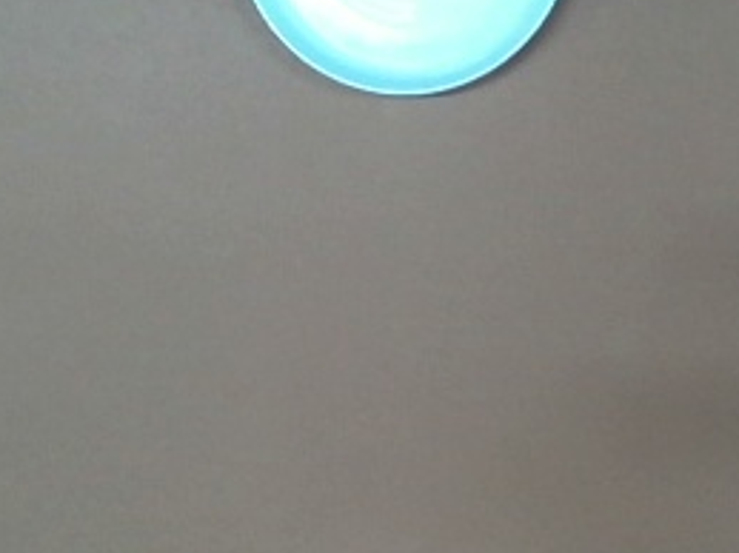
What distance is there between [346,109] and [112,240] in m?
0.16

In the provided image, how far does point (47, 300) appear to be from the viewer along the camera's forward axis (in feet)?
2.24

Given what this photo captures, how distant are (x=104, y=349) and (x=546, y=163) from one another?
28.5 centimetres

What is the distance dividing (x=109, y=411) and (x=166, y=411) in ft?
0.12

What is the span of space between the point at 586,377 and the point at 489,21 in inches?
8.36

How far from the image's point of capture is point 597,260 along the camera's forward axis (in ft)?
2.07

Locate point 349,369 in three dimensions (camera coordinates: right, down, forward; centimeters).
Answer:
(-1.0, 5.5, 66.2)

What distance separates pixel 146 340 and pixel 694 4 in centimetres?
37.3

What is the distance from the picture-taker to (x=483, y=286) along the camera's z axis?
25.32 inches

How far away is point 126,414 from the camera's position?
0.69 meters

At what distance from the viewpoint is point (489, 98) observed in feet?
2.05

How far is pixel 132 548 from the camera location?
27.57 inches

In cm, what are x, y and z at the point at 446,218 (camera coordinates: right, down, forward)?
(4.6, -3.4, 64.0)

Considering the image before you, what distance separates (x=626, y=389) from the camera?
640mm

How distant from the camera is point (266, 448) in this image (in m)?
0.68

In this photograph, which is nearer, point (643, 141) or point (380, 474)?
point (643, 141)

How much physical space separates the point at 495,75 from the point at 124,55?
0.21 meters

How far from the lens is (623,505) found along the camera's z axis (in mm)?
651

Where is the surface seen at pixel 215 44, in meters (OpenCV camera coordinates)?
(-0.086, -0.132, 0.644)
